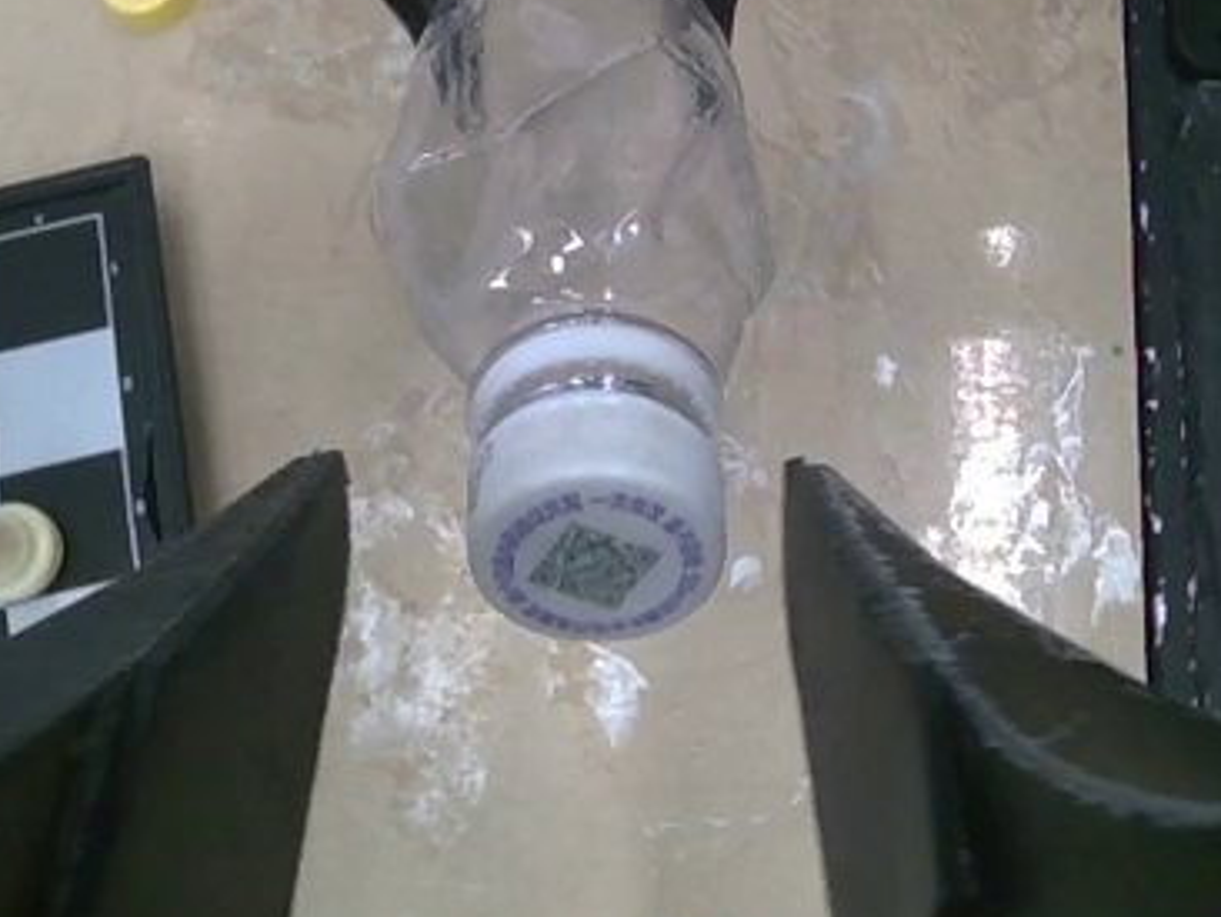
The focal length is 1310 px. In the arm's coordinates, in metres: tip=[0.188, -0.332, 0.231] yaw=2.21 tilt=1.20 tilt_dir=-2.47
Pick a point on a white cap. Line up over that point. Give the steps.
White cap: at (598, 515)
Where the gripper would land: (559, 491)
Gap right in the image ≈ 0.005 m
Gap up in the image ≈ -0.004 m
Image right, in the arm's axes = (cos(yaw), sin(yaw)) = (cos(2.21), sin(2.21)) = (-0.597, 0.803)
Image up, in the arm's axes = (-sin(yaw), cos(yaw)) = (-0.803, -0.597)
Move = gap right × image right + gap up × image up = 0.005 × (-0.597, 0.803) + (-0.004) × (-0.803, -0.597) = (0.000, 0.006) m
Target = tip + move = (0.188, -0.332) + (0.000, 0.006) = (0.188, -0.326) m
Distance to move = √(0.000² + 0.006²) = 0.006 m
Lined up to begin with (within 0.02 m)? 0.006 < 0.02, so yes
